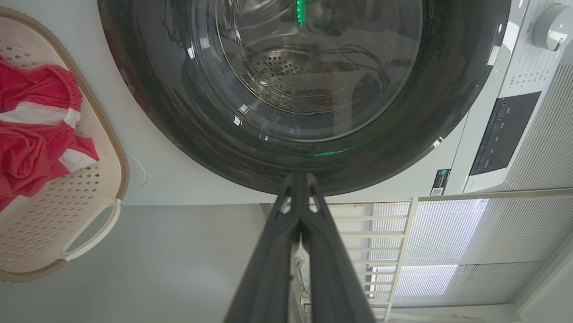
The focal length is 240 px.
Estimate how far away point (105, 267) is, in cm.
51.9
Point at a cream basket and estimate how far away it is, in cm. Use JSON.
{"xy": [64, 203], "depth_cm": 38.0}
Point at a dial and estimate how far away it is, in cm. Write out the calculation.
Pixel: (555, 26)
Endpoints: (550, 50), (562, 4)
Size in pixels = √((562 - 550)² + (50 - 4)²) = 48 px
Actual size ≈ 5.7 cm
Distance = focal length × actual size / size in pixels = 240 × 5.7 / 48 = 28.5 cm
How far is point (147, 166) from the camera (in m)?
0.462
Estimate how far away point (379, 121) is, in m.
0.376
